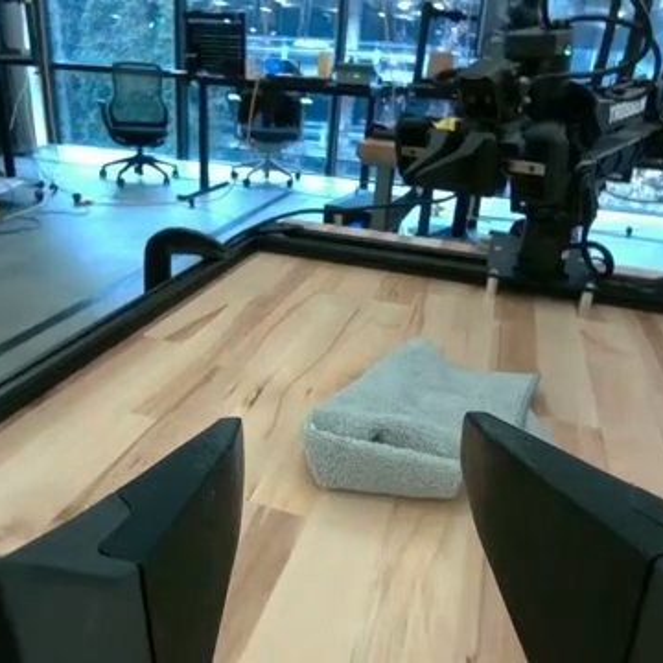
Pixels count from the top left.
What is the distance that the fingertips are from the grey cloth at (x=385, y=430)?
Roughly 10 in.

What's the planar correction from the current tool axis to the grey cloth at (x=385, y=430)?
Right 2 in, down 5 in.

